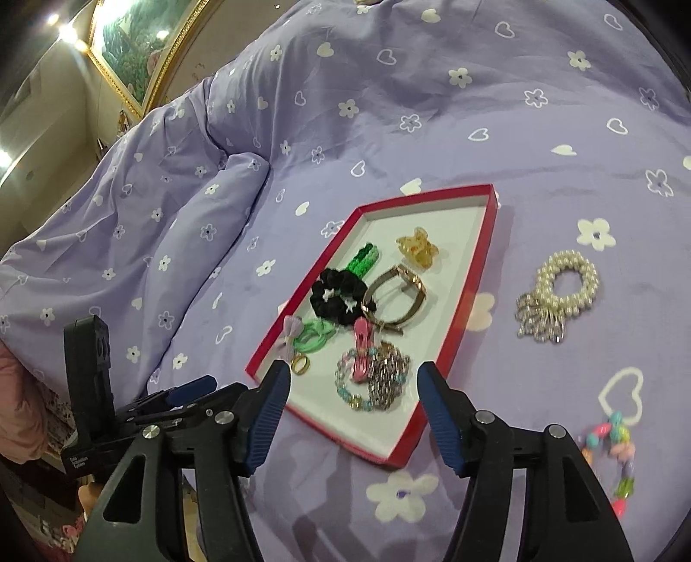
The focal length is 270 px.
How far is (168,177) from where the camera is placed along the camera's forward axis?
66.5 cm

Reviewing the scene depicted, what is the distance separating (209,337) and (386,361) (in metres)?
0.353

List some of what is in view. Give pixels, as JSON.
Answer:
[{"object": "multicoloured plastic bead bracelet", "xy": [613, 458]}]

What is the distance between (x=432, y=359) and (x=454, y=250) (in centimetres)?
12.3

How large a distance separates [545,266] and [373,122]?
0.438m

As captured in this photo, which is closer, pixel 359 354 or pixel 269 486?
pixel 269 486

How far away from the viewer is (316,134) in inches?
20.79

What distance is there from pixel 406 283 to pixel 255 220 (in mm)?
535

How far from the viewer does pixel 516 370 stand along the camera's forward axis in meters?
0.151

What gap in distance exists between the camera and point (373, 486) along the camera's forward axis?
13.4cm

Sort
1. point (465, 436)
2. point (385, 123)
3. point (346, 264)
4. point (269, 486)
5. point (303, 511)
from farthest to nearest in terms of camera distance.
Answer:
1. point (385, 123)
2. point (346, 264)
3. point (269, 486)
4. point (303, 511)
5. point (465, 436)

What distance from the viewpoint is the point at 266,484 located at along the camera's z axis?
16.4 centimetres

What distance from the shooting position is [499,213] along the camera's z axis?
0.250 meters

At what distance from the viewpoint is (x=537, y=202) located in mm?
221

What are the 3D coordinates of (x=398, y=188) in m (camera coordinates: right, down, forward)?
(0.077, -0.174, 0.399)

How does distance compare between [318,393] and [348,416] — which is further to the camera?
[318,393]

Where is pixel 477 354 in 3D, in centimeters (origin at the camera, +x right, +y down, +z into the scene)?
(9.2, 4.2, 17.5)

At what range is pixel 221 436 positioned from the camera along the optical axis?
0.066m
